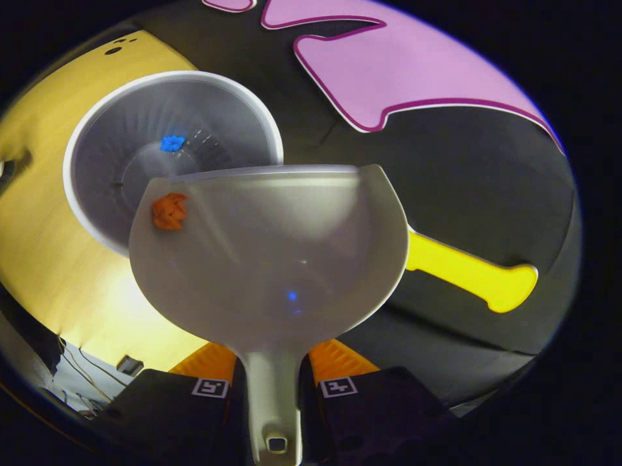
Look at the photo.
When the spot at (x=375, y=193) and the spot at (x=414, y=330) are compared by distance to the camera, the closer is the spot at (x=375, y=193).
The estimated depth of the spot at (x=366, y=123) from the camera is 187 millimetres.
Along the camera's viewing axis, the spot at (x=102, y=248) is 253 millimetres out.
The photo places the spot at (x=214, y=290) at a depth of 148 millimetres.
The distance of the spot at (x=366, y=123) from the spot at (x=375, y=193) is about 90 millimetres.
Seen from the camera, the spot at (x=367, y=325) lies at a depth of 584 millimetres.
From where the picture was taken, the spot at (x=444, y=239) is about 242 millimetres away.
